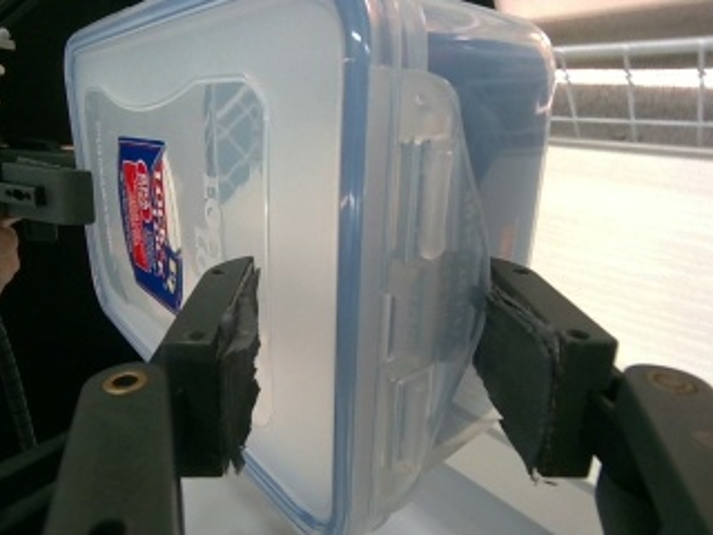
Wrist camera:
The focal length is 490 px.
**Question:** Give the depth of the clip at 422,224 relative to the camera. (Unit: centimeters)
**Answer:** 8.9

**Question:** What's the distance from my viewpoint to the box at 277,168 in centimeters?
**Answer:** 10.0

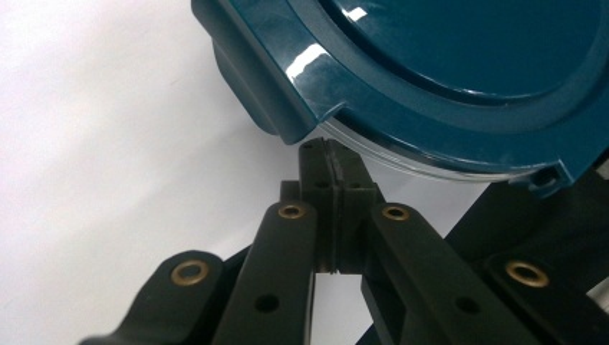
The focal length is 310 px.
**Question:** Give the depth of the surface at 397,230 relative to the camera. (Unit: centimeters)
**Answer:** 7.1

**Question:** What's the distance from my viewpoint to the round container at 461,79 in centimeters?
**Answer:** 7.8

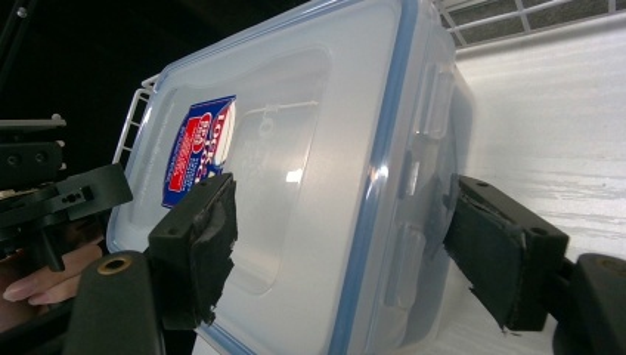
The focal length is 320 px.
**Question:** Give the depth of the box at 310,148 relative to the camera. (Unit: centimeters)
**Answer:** 9.5

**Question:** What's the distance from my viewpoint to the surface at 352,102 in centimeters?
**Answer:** 8.9

